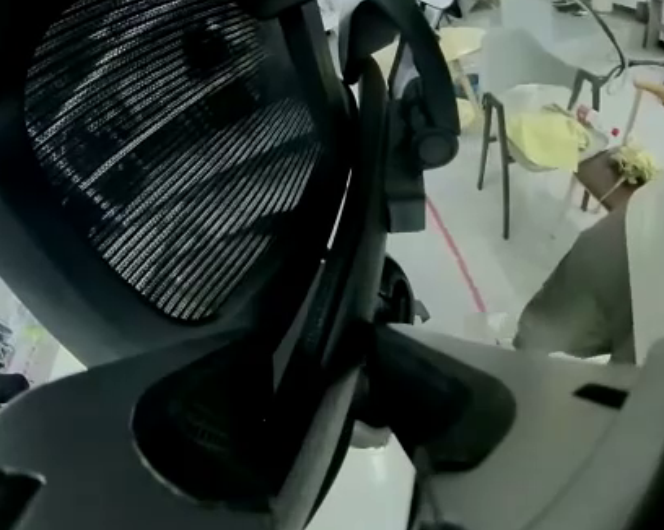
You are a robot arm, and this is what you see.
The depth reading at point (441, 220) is 1.28 metres.
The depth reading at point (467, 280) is 1.09 metres.
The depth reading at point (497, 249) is 1.09 metres.
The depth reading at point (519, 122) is 0.73 metres.
